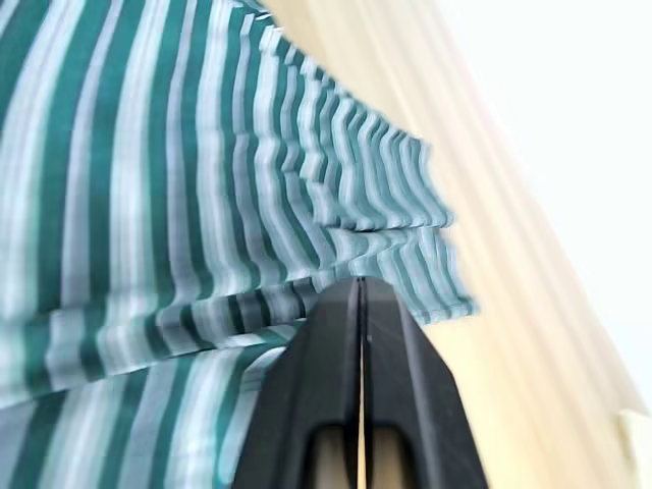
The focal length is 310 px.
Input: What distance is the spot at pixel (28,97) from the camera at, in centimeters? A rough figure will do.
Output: 14 cm
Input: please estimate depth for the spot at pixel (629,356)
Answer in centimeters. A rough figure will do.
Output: 56 cm
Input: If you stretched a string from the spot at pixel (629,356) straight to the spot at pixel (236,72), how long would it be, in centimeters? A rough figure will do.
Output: 76 cm
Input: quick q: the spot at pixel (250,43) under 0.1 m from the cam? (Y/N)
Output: N
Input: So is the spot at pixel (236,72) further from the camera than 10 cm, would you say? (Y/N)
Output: Y
